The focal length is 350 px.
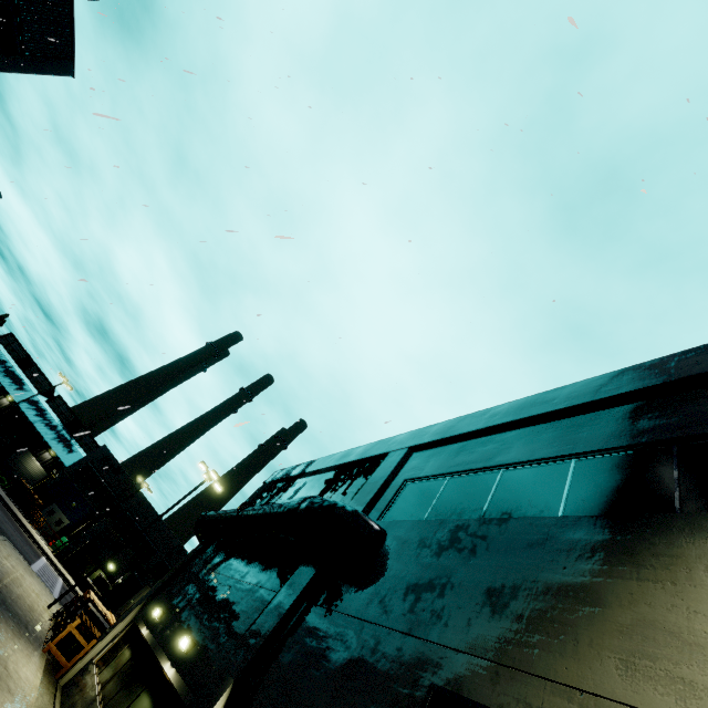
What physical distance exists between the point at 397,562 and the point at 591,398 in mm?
5056

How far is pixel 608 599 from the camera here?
401cm

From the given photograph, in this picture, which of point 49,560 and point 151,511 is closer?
point 49,560

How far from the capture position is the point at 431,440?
10312mm

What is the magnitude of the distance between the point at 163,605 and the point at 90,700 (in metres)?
3.21

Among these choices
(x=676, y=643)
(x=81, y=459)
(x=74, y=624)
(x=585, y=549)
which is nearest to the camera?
(x=676, y=643)

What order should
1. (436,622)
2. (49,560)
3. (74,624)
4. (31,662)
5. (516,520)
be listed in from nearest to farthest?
1. (436,622)
2. (516,520)
3. (31,662)
4. (74,624)
5. (49,560)

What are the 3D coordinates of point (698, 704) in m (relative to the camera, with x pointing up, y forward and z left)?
(-2.88, 2.91, -2.83)

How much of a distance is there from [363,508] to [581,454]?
5.37 meters

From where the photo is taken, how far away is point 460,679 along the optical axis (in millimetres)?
4250

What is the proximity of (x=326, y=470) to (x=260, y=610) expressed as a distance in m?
6.52

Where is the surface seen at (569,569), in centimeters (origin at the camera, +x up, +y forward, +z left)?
(-280, 461, -280)

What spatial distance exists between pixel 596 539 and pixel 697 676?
173cm

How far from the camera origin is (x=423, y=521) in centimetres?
755

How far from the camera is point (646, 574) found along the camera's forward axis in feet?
13.1

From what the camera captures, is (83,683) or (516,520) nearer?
(516,520)

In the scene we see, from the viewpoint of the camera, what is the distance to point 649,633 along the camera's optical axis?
3512 millimetres

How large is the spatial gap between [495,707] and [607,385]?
5.90 m

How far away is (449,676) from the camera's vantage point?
436cm

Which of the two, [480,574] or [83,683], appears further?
[83,683]

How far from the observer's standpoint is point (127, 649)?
1194cm

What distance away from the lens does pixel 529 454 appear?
23.9 feet

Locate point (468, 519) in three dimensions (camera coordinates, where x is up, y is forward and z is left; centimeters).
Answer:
(-313, 670, -217)
